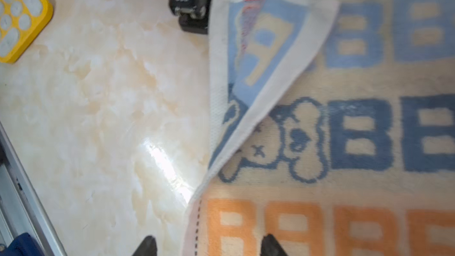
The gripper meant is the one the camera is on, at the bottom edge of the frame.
Input: Which way, and how far, should the hand shift sideways to be centered on the towel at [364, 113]?
A) right by 104 millimeters B) left by 104 millimeters
Output: A)
Input: how far is the towel in front of gripper along the direction its pointing
A) 24 millimeters B) 66 millimeters C) 40 millimeters
Output: B)
Input: Tell me whether the hand should shift up or down, as the wrist camera sees it, to point at the towel.
A) down B) up
Output: B)
